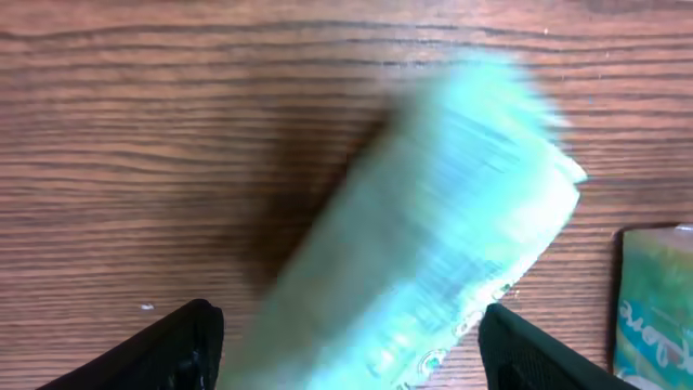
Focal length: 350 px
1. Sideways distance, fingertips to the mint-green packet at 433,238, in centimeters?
right by 3.0 cm
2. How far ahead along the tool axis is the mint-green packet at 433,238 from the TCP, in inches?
1.2 in
